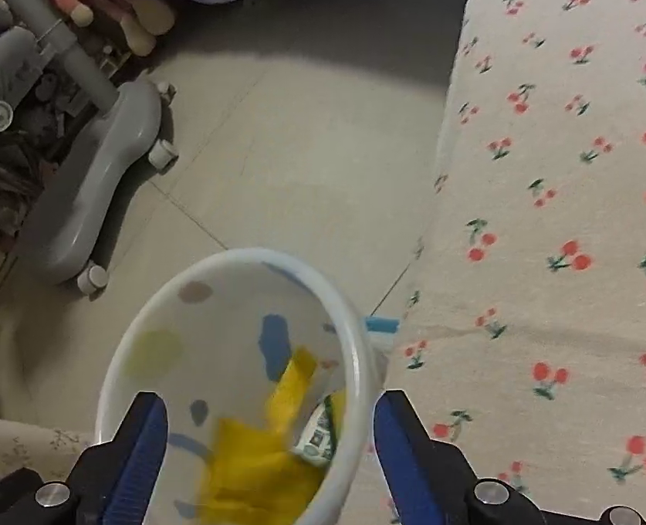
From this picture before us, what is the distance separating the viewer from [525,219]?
0.587 ft

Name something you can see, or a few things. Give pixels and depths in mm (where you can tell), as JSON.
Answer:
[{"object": "wrapper", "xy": [261, 480]}, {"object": "small printed packet", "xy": [319, 438], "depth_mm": 270}]

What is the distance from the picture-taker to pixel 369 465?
0.170 m

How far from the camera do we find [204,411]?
13.47 inches

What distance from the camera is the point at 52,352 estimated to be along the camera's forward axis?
96.6cm

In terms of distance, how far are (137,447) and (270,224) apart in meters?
0.661

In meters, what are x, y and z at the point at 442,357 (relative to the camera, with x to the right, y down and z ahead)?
(0.046, 0.035, 0.175)

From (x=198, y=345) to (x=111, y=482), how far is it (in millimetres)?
253

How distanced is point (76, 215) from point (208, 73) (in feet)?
1.623

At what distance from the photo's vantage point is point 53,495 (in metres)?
0.068

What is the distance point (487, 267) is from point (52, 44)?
1167 mm

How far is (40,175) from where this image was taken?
1396 mm

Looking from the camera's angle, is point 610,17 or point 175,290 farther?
point 175,290

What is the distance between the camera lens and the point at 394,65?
0.760 metres

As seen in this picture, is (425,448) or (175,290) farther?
(175,290)

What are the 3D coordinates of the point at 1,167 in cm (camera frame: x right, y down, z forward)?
(-104.7, -33.0, 129.0)

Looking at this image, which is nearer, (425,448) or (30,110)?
(425,448)

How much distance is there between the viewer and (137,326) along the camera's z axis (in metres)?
0.290
